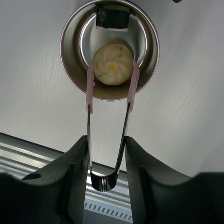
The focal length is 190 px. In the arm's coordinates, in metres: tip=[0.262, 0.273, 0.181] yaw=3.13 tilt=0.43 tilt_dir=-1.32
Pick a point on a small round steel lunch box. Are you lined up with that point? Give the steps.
Small round steel lunch box: pixel (68, 41)
Where the gripper would land: (118, 90)
Gap right in the image ≈ -0.064 m
Gap up in the image ≈ 0.063 m
Image right, in the arm's axes = (cos(yaw), sin(yaw)) = (cos(3.13), sin(3.13)) = (-1.000, 0.012)
Image up, in the arm's axes = (-sin(yaw), cos(yaw)) = (-0.012, -1.000)
Move = gap right * image right + gap up * image up = -0.064 * (-1.000, 0.012) + 0.063 * (-0.012, -1.000) = (0.063, -0.064) m
Target = tip + move = (0.262, 0.273) + (0.063, -0.064) = (0.325, 0.209) m
Length of the move = sqrt(0.063^2 + (-0.064)^2) = 0.090 m
Lined up (within 0.02 m)? 0.090 >= 0.02, so no
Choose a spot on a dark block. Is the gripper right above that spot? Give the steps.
Dark block: pixel (112, 18)
Where the gripper would land: (118, 90)
Gap right in the image ≈ -0.008 m
Gap up in the image ≈ 0.089 m
Image right, in the arm's axes = (cos(yaw), sin(yaw)) = (cos(3.13), sin(3.13)) = (-1.000, 0.012)
Image up, in the arm's axes = (-sin(yaw), cos(yaw)) = (-0.012, -1.000)
Move = gap right * image right + gap up * image up = -0.008 * (-1.000, 0.012) + 0.089 * (-0.012, -1.000) = (0.007, -0.089) m
Target = tip + move = (0.262, 0.273) + (0.007, -0.089) = (0.269, 0.184) m
Length of the move = sqrt(0.007^2 + (-0.089)^2) = 0.089 m
Lined up (within 0.02 m)? 0.089 >= 0.02, so no
